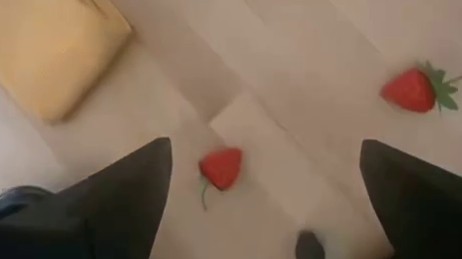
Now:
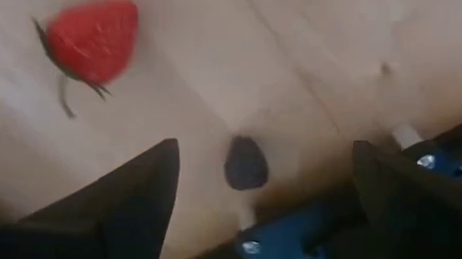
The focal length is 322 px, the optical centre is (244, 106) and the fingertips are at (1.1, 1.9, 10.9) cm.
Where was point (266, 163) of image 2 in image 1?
[322, 248]
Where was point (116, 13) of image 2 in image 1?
[231, 155]
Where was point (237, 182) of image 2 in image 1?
out of view
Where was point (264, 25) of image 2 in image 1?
[309, 156]
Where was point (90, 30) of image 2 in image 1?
[219, 161]
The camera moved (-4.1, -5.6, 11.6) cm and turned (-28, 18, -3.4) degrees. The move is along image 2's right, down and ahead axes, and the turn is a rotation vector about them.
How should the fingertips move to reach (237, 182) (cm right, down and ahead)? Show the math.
In image 1: out of view, so can't triangulate
Estimated depth ≈ 18.9 cm
Right of the camera = (x - centre x) · depth / focal length = (237 - 244) · 18.9 / 322 = -0.4 cm
Down from the camera = (y - centre y) · depth / focal length = (182 - 106) · 18.9 / 322 = 4.5 cm
Offset = (right, down, depth) - fingertips = (-0.4, 4.5, 18.9) - (1.1, 1.9, 10.9) = (-1.5, 2.6, 8.0) cm
Between the fingers? no
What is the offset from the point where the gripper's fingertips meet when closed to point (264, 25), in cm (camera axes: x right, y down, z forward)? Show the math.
In image 1: (309, 156)
Lens distortion: small
With the camera's turn undone = (309, 156) rotated by (28, -18, 3.4) degrees = (207, -6)
Shift in x = 207 - 264 = -57 px
Pixels from centre = 207 - 244 = -37 px
Depth = (focal length · move right - pixels from centre · move ahead) / shift = (322 · (-4.1) - (-37) · 11.6) / (-57) = (-1320.2 - (-429.2)) / (-57) = -891 / (-57) = 15.6 cm
Right of the camera = (x - centre x) · depth / focal length = (264 - 244) · 15.6 / 322 = 1.0 cm
Down from the camera = (y - centre y) · depth / focal length = (25 - 106) · 15.6 / 322 = -3.9 cm
Offset = (right, down, depth) - fingertips = (1.0, -3.9, 15.6) - (1.1, 1.9, 10.9) = (-0.1, -5.8, 4.7) cm
Between the fingers? no
